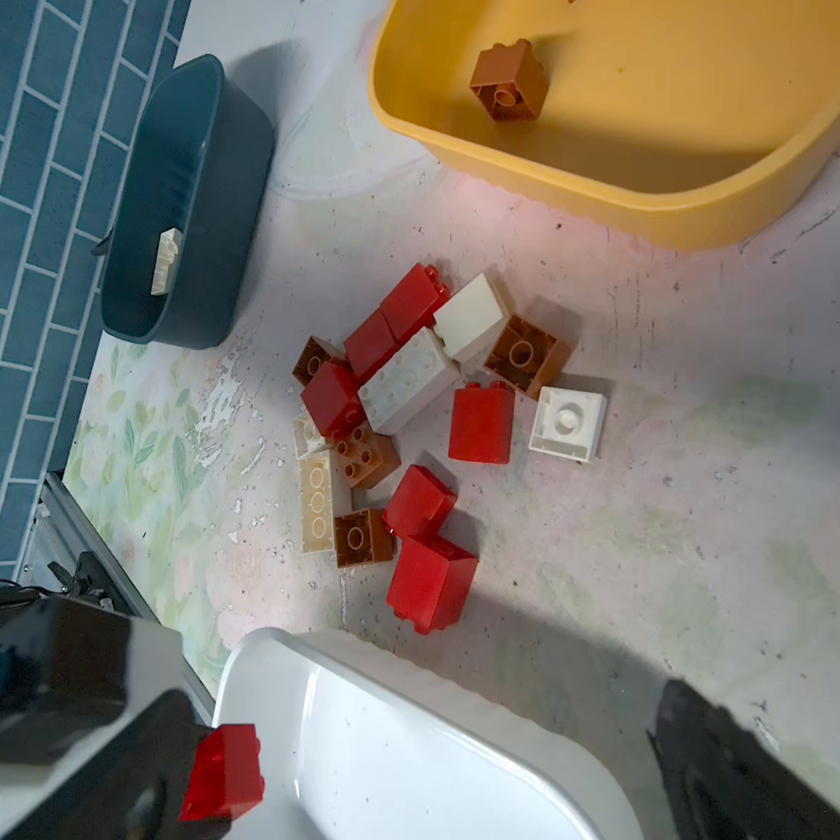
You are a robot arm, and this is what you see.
The yellow tub @ (706, 100) is positioned to the gripper's right.
The red lego @ (482, 407) is positioned to the gripper's right.
The brown lego @ (510, 85) is positioned to the gripper's right.
